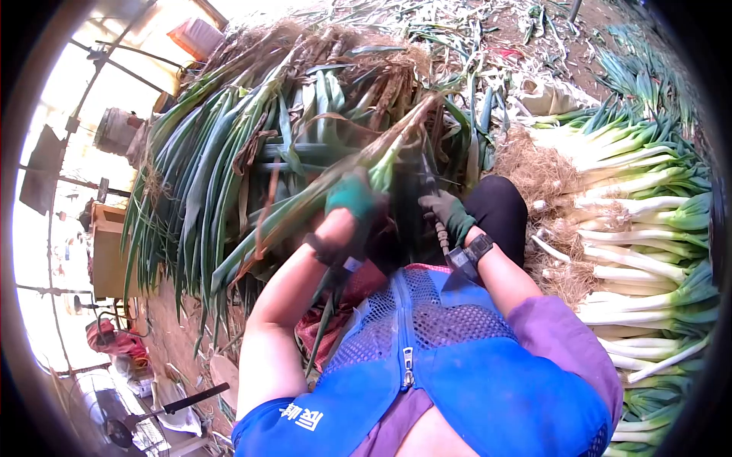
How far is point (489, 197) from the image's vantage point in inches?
18.11

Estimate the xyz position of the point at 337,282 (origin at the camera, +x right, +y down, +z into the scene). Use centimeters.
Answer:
(-5.6, 8.2, 39.3)

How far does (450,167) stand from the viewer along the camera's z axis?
84.9cm

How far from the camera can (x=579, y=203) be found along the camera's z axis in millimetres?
377

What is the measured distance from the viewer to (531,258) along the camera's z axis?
54.1 cm

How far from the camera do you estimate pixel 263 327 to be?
0.288m

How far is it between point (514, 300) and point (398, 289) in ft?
0.672

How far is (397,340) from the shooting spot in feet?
0.768

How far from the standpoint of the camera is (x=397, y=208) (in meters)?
0.635

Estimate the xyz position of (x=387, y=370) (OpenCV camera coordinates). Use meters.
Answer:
(0.017, 0.135, 0.205)

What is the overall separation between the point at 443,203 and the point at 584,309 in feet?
1.332

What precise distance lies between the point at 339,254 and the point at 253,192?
0.228 m

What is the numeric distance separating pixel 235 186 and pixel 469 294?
0.458m

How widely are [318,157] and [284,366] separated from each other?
1.228ft

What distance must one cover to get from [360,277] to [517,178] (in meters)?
0.549

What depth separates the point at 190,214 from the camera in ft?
1.240

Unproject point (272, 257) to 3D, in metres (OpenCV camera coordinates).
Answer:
(-0.203, 0.048, 0.454)

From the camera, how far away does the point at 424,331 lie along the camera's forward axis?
0.242 metres
